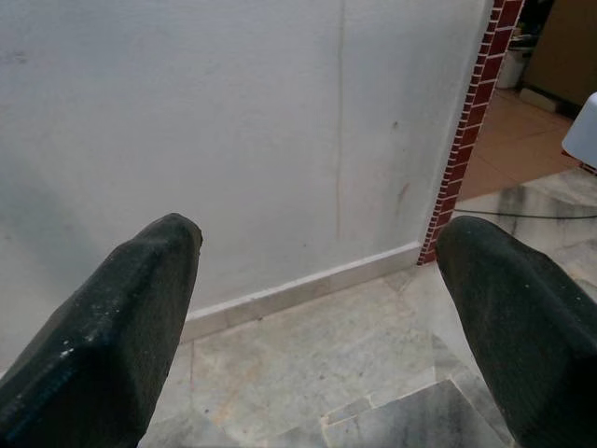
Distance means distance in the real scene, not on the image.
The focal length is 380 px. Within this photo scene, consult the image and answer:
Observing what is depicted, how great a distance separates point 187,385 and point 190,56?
697 mm

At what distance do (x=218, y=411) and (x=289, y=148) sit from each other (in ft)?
1.912

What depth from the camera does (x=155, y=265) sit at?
0.071 m

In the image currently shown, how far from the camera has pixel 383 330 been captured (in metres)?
0.957

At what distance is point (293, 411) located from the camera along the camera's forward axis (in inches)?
32.29

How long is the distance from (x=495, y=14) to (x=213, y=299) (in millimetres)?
825

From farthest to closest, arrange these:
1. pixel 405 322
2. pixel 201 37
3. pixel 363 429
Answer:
pixel 405 322 → pixel 363 429 → pixel 201 37

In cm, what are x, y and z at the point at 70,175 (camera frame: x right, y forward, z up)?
(-36.6, 60.5, 7.0)

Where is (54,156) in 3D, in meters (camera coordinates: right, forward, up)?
(-0.374, 0.577, 0.097)

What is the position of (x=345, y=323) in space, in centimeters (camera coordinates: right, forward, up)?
(12.0, 97.4, -26.7)

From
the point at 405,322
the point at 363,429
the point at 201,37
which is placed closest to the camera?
the point at 201,37

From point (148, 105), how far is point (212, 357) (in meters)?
0.606

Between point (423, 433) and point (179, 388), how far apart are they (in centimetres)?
53.9

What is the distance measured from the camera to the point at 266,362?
0.901 m

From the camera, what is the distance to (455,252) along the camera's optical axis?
0.307 feet

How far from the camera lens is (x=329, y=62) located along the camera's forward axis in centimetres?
64.9

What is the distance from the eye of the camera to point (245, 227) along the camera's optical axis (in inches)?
31.62

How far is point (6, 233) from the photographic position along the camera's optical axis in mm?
624

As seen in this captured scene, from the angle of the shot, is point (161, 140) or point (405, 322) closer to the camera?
point (161, 140)

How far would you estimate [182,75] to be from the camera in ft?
1.883

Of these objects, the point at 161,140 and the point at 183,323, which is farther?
the point at 161,140

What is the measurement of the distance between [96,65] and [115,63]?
24mm

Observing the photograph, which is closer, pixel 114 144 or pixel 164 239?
pixel 164 239
